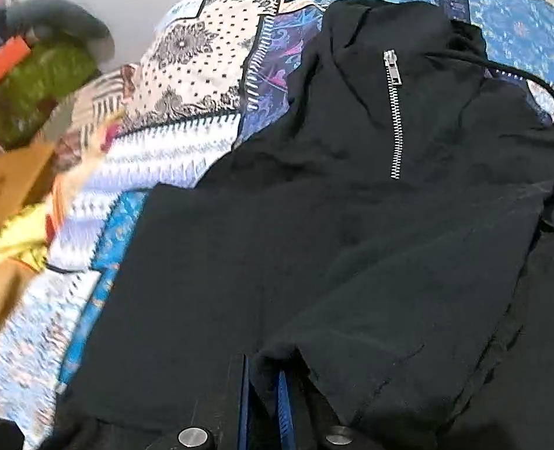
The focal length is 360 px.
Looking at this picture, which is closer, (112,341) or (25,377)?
(112,341)

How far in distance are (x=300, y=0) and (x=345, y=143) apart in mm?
362

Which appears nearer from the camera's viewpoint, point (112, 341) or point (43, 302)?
point (112, 341)

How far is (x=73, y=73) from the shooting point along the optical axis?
1294mm

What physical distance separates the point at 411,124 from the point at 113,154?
16.35 inches

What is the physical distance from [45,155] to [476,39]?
765 millimetres

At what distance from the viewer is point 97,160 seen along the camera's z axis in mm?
486

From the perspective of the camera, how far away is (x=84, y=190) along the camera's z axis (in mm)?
441

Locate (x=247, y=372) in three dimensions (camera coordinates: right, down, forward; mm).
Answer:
(-8, 43, 99)

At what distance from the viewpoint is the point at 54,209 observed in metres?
0.41

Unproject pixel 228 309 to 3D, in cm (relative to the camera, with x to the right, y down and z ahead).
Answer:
(-3.1, 5.4, 22.7)

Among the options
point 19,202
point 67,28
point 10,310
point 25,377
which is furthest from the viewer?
point 67,28

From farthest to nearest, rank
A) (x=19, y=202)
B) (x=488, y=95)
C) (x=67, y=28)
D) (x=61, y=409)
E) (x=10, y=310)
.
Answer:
1. (x=67, y=28)
2. (x=19, y=202)
3. (x=10, y=310)
4. (x=61, y=409)
5. (x=488, y=95)

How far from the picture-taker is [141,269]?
29.9 cm

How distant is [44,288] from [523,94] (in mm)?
509

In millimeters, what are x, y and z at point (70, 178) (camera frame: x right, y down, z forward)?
(-291, -75, 453)

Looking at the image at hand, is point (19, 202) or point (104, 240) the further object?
point (19, 202)

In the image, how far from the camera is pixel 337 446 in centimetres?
6.6

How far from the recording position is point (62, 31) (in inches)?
45.51

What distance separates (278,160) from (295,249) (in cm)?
8.1

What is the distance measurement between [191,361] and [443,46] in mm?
312

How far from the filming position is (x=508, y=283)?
13.3 cm

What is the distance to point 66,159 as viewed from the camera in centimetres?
70.3
